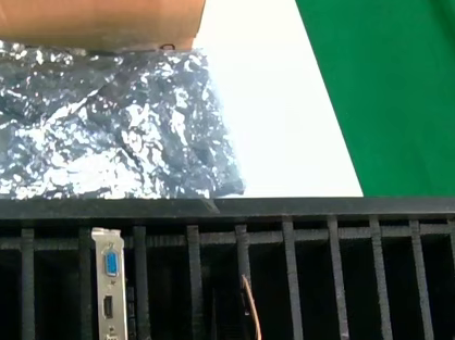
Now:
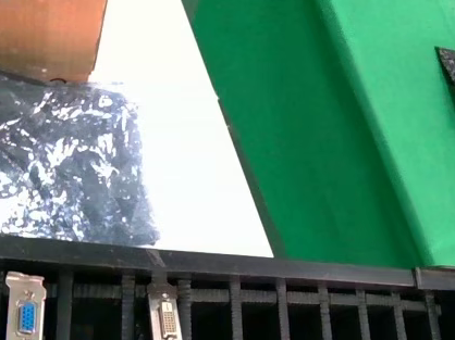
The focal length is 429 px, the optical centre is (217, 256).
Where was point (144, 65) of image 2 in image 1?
[242, 22]
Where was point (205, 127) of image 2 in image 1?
[301, 80]
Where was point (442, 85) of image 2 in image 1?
out of view
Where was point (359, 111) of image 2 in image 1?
out of view
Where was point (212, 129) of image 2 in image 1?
[308, 81]
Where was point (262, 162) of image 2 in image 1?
[358, 108]
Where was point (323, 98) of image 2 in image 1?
[426, 36]
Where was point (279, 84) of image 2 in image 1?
[377, 24]
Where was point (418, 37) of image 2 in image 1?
out of view
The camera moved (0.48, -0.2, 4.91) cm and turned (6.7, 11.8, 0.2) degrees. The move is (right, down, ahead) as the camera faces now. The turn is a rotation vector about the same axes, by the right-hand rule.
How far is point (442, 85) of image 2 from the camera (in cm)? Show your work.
Same point in image 1: out of view, so can't triangulate
Estimated depth ≈ 74.4 cm
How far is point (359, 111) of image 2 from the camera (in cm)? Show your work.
Same point in image 1: out of view, so can't triangulate
Estimated depth ≈ 66.9 cm
